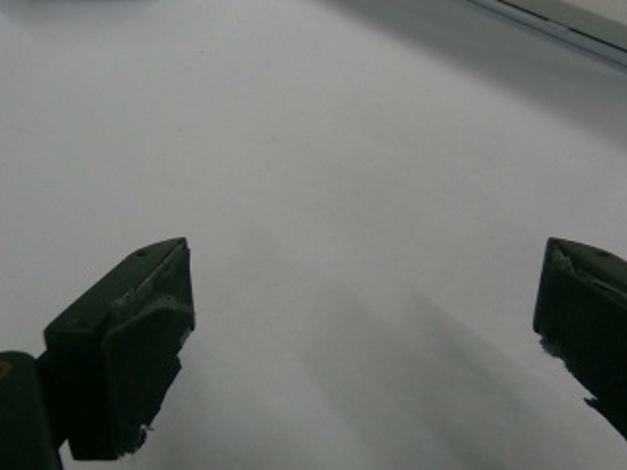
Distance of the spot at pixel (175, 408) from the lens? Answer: ~5.1 in
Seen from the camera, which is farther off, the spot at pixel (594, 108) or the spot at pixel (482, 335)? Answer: The spot at pixel (594, 108)
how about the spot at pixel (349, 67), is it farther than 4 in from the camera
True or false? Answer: True
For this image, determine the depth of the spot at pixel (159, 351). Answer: ~3.1 in
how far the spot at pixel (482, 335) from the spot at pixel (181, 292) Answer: ~3.6 in
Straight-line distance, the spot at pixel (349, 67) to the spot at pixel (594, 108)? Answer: ~4.1 in
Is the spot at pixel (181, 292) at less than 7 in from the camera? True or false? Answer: True
